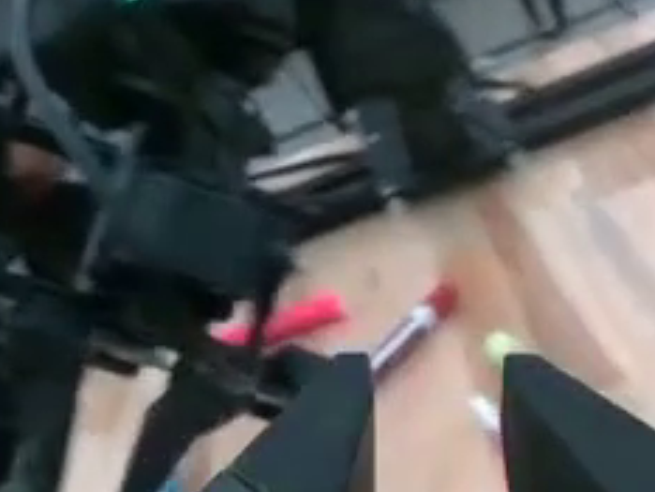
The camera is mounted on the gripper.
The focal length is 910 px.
> how far away is point x=335, y=445 from the camera in this shot
(a) 81 millimeters
(b) 176 millimeters
(c) 384 millimeters
a
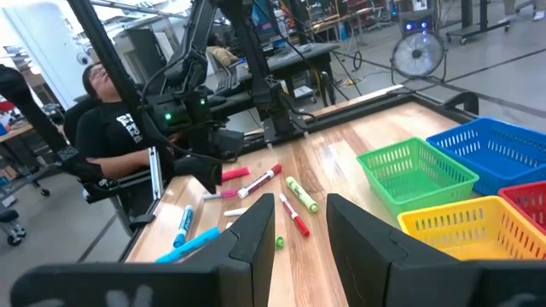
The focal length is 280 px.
> how far away is point x=461, y=60 from the camera in this shot
(a) 5325 millimeters
(b) 3320 millimeters
(c) 8541 millimeters
(d) 13700 millimeters
b
